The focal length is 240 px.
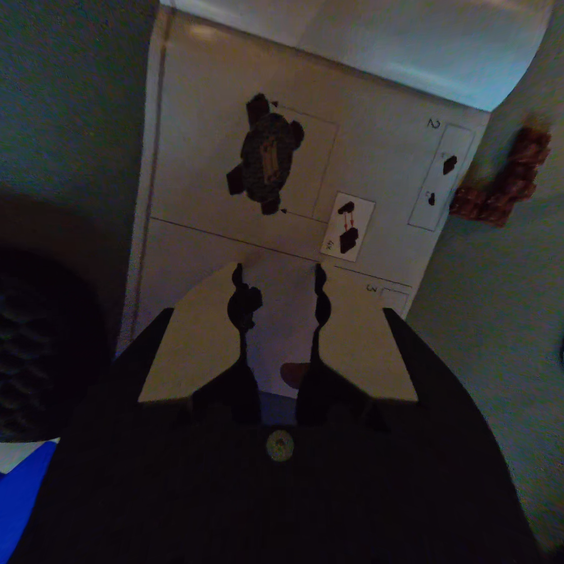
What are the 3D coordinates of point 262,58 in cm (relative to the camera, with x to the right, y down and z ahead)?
(-1.0, -11.4, 12.1)

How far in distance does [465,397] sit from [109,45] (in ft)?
0.686

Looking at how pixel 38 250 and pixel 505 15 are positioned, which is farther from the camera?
pixel 38 250

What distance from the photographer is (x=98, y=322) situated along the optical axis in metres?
0.150

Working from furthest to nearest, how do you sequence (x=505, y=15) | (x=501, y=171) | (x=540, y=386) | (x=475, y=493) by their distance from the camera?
1. (x=540, y=386)
2. (x=501, y=171)
3. (x=505, y=15)
4. (x=475, y=493)

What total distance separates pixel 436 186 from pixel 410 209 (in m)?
0.018

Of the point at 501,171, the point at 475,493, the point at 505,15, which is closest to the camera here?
the point at 475,493

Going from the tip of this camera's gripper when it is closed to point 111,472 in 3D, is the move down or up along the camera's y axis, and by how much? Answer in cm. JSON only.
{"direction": "down", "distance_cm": 4.9}

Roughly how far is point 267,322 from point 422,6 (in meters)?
0.182

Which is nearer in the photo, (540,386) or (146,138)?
(146,138)

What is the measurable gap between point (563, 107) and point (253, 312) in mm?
208

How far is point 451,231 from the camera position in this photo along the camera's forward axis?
0.144 metres

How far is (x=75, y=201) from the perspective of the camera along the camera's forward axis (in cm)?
13.6

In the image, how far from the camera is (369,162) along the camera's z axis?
0.134 m

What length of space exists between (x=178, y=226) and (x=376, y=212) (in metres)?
0.118

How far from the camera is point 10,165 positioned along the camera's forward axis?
0.131 m

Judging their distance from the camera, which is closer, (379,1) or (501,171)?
(379,1)

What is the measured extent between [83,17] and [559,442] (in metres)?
0.408

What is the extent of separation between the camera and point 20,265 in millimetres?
132

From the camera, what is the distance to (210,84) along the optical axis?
123 millimetres

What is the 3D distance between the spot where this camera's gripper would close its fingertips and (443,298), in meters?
0.109

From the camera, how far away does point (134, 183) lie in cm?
13.4

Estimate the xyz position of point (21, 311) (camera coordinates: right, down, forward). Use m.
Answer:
(-0.145, 0.017, 0.131)

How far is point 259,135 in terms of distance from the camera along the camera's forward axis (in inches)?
5.09

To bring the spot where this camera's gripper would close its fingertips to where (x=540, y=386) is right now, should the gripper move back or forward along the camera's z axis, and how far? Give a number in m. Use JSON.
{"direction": "forward", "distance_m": 0.028}

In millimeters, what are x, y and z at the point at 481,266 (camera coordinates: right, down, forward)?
(126, -10, 149)

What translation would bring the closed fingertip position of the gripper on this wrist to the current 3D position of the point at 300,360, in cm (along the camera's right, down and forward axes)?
(1.4, 6.5, 1.9)
